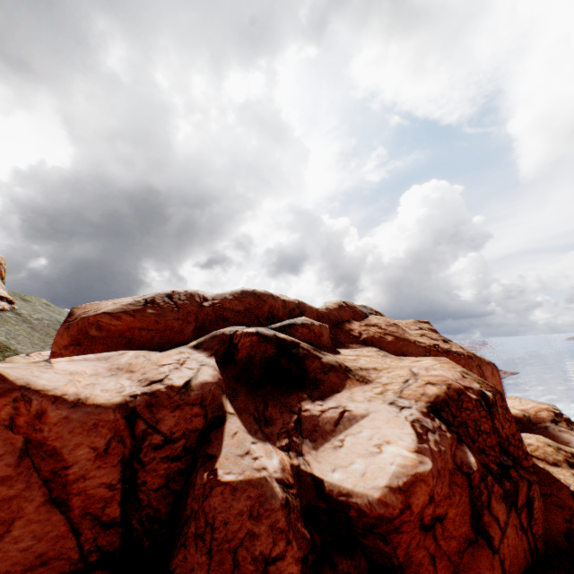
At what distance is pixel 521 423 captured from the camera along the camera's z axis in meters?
35.2

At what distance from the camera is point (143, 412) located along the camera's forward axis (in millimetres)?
13766

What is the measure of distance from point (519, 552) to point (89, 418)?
20.2m

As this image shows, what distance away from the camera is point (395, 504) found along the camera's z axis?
35.0 feet

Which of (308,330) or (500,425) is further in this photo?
(308,330)

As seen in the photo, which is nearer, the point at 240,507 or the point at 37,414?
the point at 240,507

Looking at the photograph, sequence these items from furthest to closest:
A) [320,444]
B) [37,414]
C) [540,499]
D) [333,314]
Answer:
[333,314] > [540,499] > [320,444] > [37,414]

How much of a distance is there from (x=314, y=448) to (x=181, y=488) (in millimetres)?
6434

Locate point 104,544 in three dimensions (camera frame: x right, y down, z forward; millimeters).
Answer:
(-7403, 10458, 11641)

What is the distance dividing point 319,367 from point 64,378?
47.4ft

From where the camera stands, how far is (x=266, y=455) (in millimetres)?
12820

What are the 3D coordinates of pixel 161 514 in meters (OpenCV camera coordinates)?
(-5.40, 9.81, 12.38)

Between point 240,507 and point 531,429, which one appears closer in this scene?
point 240,507

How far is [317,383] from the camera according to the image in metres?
18.9

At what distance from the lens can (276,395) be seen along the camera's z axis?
57.2ft

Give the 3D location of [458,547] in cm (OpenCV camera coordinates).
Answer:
(709, 1075, 1184)

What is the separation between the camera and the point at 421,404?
1622cm

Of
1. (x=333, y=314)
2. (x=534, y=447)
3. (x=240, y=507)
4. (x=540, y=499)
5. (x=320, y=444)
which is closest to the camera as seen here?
(x=240, y=507)

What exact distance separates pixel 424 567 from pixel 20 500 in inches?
614

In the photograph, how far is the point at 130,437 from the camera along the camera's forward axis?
1304 centimetres

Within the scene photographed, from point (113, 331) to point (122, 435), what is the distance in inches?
445

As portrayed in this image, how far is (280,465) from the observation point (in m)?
12.5

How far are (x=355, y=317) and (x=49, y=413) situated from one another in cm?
2842
